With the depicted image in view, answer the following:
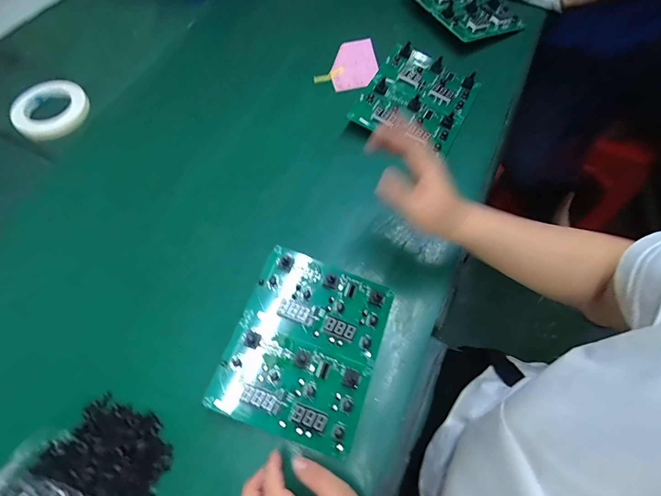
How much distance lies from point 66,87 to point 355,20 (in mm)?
646

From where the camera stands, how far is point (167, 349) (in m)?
0.644

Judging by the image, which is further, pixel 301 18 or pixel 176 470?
pixel 301 18

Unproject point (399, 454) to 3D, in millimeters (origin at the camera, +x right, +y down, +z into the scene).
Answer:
(76, 227, 391)

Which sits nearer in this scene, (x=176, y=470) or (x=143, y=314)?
(x=176, y=470)

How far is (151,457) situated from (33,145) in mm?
542

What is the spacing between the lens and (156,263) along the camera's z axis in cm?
65.5

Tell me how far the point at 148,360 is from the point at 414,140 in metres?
0.591

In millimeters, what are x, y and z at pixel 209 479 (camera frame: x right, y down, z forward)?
(-133, 255, 390)

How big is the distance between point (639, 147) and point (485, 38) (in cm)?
53.4

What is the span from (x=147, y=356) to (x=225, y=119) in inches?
17.17

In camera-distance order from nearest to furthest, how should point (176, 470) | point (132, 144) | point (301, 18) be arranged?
point (176, 470)
point (132, 144)
point (301, 18)

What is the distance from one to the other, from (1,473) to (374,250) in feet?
1.656

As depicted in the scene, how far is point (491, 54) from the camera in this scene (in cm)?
67.4

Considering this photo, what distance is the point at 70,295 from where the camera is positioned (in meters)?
0.596

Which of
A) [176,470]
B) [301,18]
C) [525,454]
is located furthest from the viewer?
[301,18]

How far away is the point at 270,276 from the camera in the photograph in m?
0.434

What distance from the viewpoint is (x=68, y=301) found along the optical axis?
0.593 metres

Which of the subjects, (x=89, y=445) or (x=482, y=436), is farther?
(x=89, y=445)

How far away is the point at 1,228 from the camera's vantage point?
1.864 ft

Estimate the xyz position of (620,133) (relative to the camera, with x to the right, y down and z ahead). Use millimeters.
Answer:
(687, -272, 845)

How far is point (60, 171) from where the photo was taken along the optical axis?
602mm

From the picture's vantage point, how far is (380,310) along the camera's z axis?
448 millimetres
